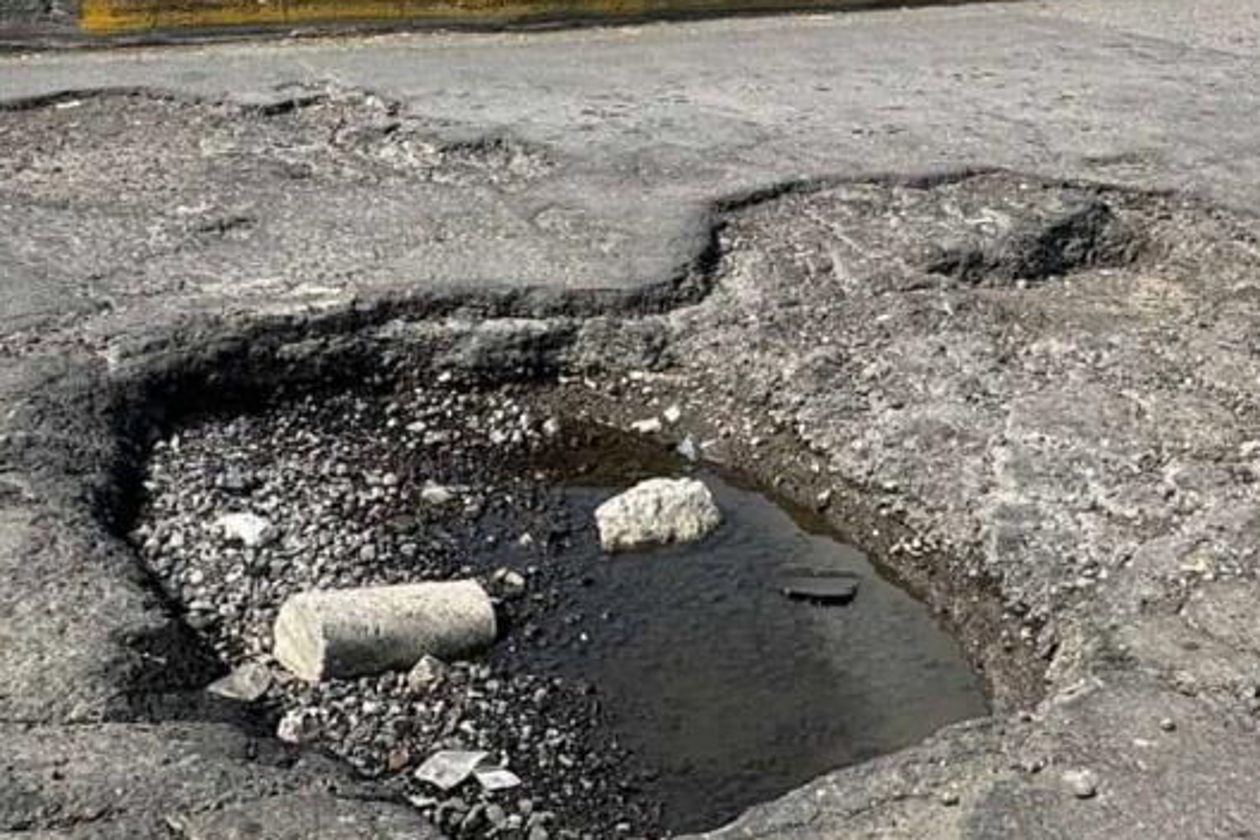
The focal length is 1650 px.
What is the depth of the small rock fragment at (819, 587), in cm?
235.6
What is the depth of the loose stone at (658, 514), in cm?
248.0
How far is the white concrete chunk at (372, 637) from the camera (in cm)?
207.8
